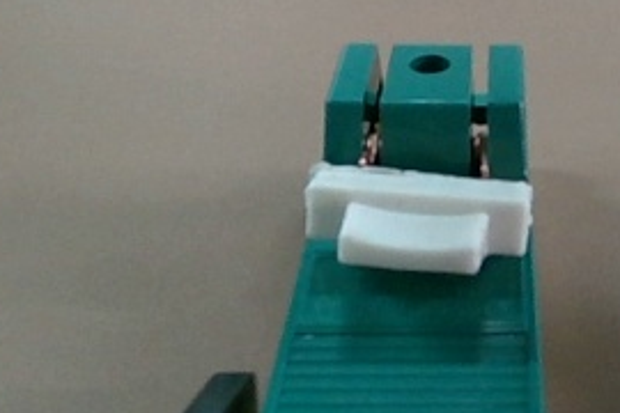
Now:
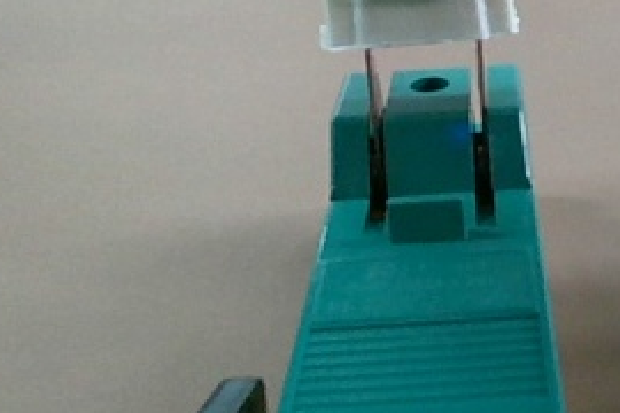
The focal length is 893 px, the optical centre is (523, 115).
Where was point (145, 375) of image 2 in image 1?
[129, 345]
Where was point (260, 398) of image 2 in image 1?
[250, 392]
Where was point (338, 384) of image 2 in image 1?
[321, 397]
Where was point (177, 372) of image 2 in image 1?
[162, 344]
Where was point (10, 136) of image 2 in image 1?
out of view
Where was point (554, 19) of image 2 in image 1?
out of view
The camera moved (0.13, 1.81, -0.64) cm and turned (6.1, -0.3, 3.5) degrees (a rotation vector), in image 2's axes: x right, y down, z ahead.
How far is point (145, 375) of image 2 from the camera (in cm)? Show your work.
Same point in image 1: (129, 345)
Lens distortion: small
Corrected for the turn = (129, 345) rotated by (-6.1, 0.3, -3.5) degrees = (139, 474)
Parallax in y = 474 - 375 = 99 px
Pixels from centre = 474 - 115 = 359 px
Depth = (focal length * move down - pixels from centre * move ahead) / parallax = (893 * 1.81 - 359 * (-0.64)) / 99 = (1616.33 - (-229.76)) / 99 = 1846.09 / 99 = 18.6 cm
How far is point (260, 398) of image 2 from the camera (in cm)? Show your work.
Same point in image 1: (250, 392)
Lens distortion: small
Corrected for the turn = (250, 392) rotated by (-6.1, 0.3, -3.5) degrees = (265, 517)
Parallax in y = 517 - 398 = 119 px
Pixels from centre = 517 - 115 = 402 px
Depth = (focal length * move down - pixels from centre * move ahead) / parallax = (893 * 1.81 - 402 * (-0.64)) / 119 = (1616.33 - (-257.28)) / 119 = 1873.61 / 119 = 15.7 cm
